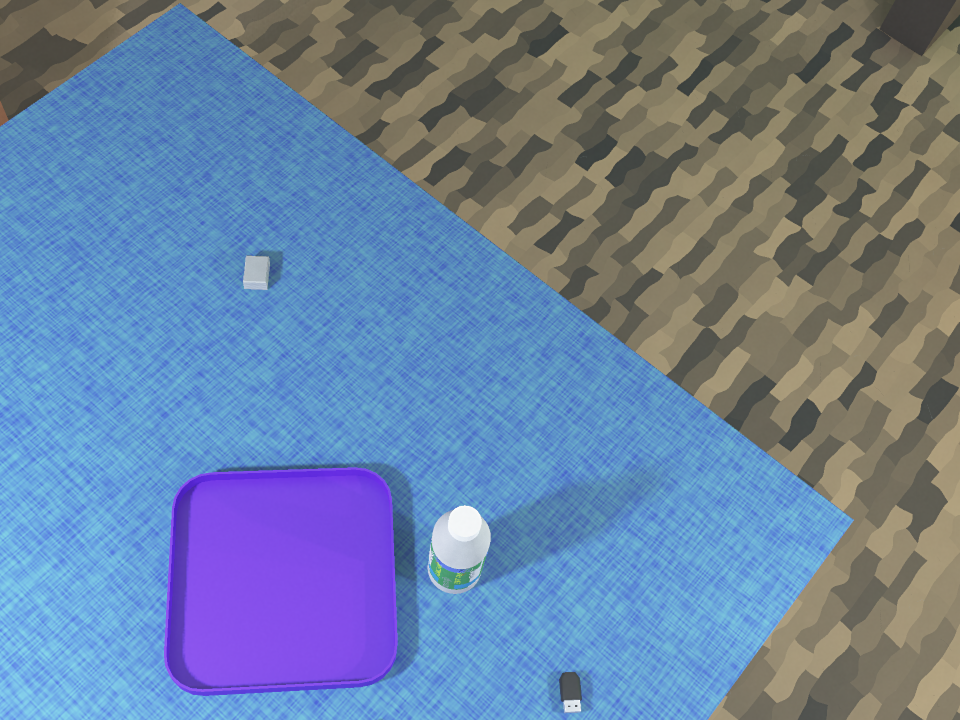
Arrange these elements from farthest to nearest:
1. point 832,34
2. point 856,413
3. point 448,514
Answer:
point 832,34 > point 856,413 > point 448,514

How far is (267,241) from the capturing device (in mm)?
1321

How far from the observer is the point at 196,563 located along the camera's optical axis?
1134mm

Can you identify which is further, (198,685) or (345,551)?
(345,551)

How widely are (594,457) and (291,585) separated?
349 mm

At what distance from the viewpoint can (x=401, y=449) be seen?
1.215 metres

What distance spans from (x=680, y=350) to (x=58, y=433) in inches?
54.79

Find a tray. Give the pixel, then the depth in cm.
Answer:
(281, 582), 113.3 cm

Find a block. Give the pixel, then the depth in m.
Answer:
[256,272], 1.280 m

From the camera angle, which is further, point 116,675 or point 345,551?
point 345,551

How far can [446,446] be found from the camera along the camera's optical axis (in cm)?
122.1

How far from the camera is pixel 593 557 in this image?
1.178 meters

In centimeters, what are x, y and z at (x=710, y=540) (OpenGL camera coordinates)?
(24.4, -19.1, -119.8)

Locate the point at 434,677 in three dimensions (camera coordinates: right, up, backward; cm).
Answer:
(-4.4, -31.0, -110.6)

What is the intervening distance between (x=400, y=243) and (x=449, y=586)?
1.391 feet

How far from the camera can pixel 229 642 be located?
1101 millimetres

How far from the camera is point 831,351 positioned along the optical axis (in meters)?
2.318

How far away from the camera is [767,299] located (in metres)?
2.363

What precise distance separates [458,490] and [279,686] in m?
0.271
